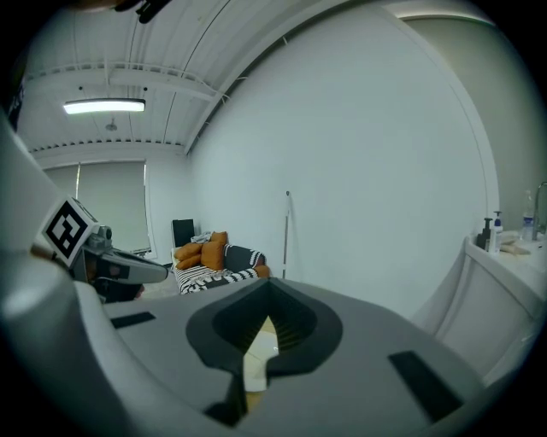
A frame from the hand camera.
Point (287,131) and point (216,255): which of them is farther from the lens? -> Between point (216,255) and point (287,131), the one that lies farther from the camera is point (216,255).
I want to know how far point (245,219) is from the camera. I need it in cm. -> As far as I can tell, point (245,219) is 128.7cm from the camera.
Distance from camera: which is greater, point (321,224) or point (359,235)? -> Of the pair point (321,224) and point (359,235), the one farther out is point (321,224).
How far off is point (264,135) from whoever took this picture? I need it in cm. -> The range from the camera to point (264,135) is 100.2cm.
